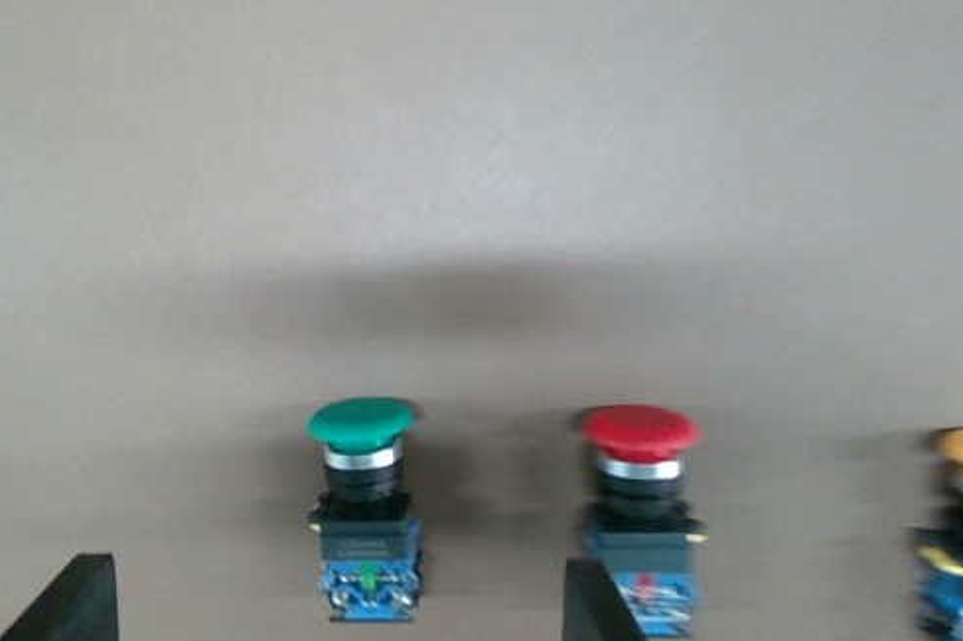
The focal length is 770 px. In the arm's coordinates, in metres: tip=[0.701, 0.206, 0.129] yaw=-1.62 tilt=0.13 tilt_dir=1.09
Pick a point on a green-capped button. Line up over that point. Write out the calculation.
Green-capped button: at (364, 507)
Going straight down, the gripper lands at: (405, 443)
Gap right in the image ≈ -0.015 m
Gap up in the image ≈ -0.023 m
Image right, in the arm's axes = (cos(yaw), sin(yaw)) = (cos(-1.62), sin(-1.62)) = (-0.049, -0.999)
Image up, in the arm's axes = (-sin(yaw), cos(yaw)) = (0.999, -0.049)
Move = gap right · image right + gap up · image up = -0.015 · (-0.049, -0.999) + (-0.023) · (0.999, -0.049) = (-0.022, 0.016) m
Goal = tip + move = (0.701, 0.206) + (-0.022, 0.016) = (0.679, 0.222) m
Distance to move = √((-0.022)² + 0.016²) = 0.027 m
Lined up to begin with (within 0.02 m)? 0.027 ≥ 0.02, so no
